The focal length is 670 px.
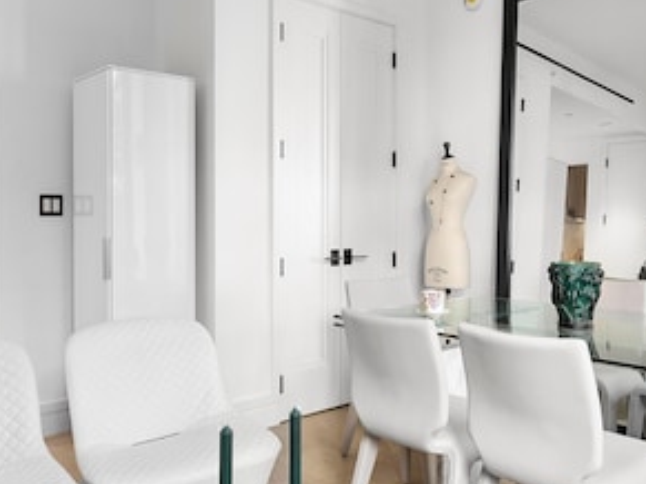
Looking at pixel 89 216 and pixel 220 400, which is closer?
pixel 220 400

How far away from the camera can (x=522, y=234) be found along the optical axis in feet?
13.0

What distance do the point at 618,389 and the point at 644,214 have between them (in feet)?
3.47

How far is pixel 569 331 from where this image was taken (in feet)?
8.04

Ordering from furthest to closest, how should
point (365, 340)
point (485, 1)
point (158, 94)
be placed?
point (485, 1) → point (158, 94) → point (365, 340)

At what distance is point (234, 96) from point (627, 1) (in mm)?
2157

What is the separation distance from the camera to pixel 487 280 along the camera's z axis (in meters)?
4.16

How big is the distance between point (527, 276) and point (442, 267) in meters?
0.52

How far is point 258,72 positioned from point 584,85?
183cm

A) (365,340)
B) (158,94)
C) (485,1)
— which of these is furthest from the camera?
(485,1)

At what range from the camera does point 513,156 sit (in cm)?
398

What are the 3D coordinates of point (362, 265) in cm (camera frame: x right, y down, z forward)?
(28, 15, 429)

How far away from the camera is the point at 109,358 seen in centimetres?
224

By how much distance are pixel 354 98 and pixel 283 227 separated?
976 millimetres

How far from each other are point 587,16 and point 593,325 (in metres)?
1.88

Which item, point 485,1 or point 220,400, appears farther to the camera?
point 485,1

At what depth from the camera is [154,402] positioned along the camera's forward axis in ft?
7.47

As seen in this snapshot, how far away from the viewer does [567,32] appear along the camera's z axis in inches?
144

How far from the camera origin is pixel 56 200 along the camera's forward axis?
12.6 feet

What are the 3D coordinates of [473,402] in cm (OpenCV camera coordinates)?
(44, 46, 188)

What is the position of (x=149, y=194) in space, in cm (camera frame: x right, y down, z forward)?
(-85, -24, 346)

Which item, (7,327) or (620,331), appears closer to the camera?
(620,331)

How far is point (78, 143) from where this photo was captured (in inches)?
145
